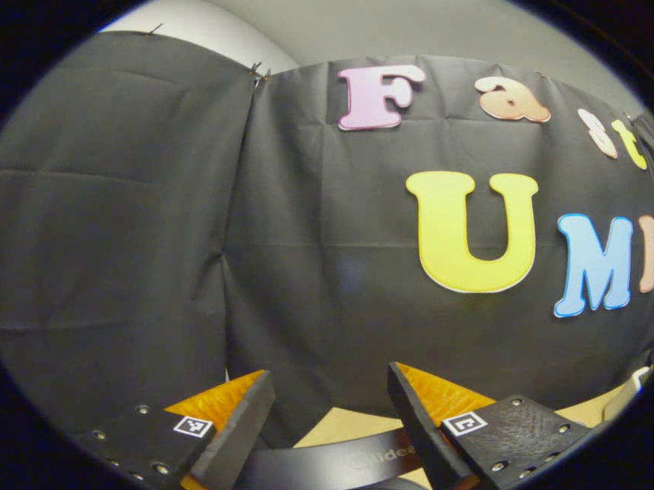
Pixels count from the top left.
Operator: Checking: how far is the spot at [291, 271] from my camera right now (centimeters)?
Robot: ~63.6cm
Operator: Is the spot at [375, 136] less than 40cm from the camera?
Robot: no
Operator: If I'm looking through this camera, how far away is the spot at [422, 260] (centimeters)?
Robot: ~55.0cm
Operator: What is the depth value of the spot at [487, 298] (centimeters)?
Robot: ~48.7cm
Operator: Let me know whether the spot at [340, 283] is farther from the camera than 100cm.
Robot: no
